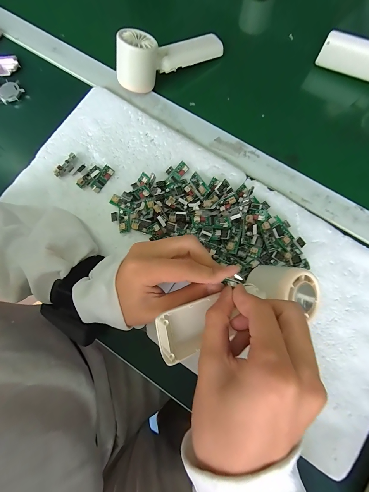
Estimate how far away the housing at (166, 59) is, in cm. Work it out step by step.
Endpoints: (116, 48), (222, 55)
True size ≈ 15.4 cm
Size in pixels = √((222 − 116)² + (55 − 48)²) = 106 px
Focal length ≈ 220 px
Distance = focal length × true size ÷ size in pixels = 220 × 15.4 ÷ 106 = 32.0 cm
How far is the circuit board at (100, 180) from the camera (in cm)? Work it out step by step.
Endpoints: (110, 167), (92, 190)
True size ≈ 4.0 cm
Size in pixels = √((110 − 92)² + (190 − 167)²) = 29 px
Distance = focal length × true size ÷ size in pixels = 220 × 4.0 ÷ 29 = 30.3 cm
